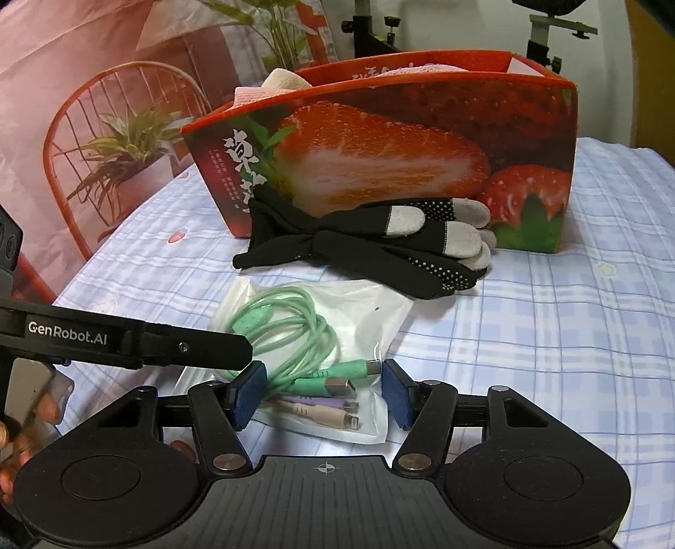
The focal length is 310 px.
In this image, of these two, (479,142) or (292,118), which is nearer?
(479,142)

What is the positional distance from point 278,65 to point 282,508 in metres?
0.95

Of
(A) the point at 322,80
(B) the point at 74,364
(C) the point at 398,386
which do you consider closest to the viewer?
(C) the point at 398,386

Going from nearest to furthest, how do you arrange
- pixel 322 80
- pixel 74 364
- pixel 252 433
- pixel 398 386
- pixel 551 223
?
pixel 398 386 → pixel 252 433 → pixel 551 223 → pixel 74 364 → pixel 322 80

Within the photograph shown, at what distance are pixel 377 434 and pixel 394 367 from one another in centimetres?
3.0

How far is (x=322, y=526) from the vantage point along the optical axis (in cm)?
4.1

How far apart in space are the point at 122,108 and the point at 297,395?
2.214 ft

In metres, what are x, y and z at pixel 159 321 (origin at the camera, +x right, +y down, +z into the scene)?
(-0.148, 0.023, 0.255)

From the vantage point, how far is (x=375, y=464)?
5.7cm

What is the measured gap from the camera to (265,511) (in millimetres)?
44

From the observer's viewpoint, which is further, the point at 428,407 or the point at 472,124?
the point at 472,124

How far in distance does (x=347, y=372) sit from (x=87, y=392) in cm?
24.5

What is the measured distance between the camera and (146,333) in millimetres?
108

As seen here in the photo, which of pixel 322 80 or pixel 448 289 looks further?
pixel 322 80

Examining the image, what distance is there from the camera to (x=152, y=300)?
0.28 m

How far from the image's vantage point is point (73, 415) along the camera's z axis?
20.2 centimetres

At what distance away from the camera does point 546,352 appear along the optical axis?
0.14 meters

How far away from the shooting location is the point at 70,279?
502 mm

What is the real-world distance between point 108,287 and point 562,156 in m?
0.48

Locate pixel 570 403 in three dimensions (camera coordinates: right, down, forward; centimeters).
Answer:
(12.4, 5.4, 11.5)

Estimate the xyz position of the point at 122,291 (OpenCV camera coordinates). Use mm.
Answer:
(-239, -5, 319)

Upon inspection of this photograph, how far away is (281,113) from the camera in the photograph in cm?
19.2

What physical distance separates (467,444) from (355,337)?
7.8 cm
